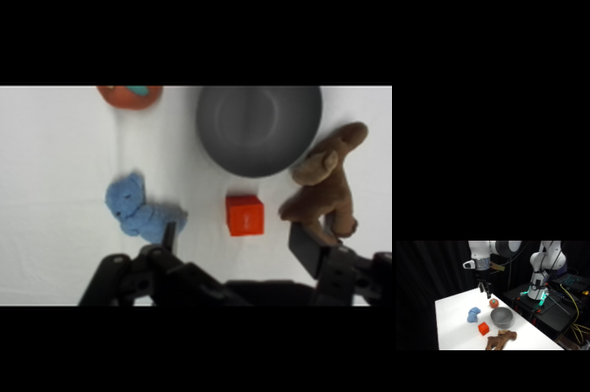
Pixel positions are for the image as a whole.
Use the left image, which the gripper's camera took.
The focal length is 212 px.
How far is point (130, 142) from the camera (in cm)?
37.3
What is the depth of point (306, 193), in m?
0.363
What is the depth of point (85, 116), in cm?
36.1
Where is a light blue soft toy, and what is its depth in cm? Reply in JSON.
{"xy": [139, 207], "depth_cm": 37.1}
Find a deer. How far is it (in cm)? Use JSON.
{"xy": [326, 188], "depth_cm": 34.2}
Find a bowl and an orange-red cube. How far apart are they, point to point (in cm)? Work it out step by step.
Bowl: at (258, 125), depth ≈ 35.9 cm
Orange-red cube: at (244, 214), depth ≈ 35.9 cm
Offset across the image ≈ 15.4 cm
Depth offset = 35.9 - 35.9 = 0.0 cm
Total distance = √(offset across the image² + depth offset²) = √(15.4² + 0.0²) = 15.4 cm
